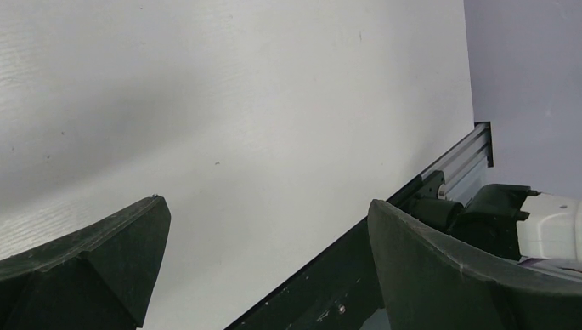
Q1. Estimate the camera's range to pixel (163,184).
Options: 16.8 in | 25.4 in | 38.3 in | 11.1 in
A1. 11.1 in

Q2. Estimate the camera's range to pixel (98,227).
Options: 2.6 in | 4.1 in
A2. 4.1 in

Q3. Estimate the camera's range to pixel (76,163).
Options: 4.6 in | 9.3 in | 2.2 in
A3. 9.3 in

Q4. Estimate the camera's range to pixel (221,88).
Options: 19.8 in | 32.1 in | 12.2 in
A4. 12.2 in

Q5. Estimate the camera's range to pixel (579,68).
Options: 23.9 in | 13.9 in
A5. 23.9 in

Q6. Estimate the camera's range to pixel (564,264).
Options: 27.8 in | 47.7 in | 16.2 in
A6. 16.2 in

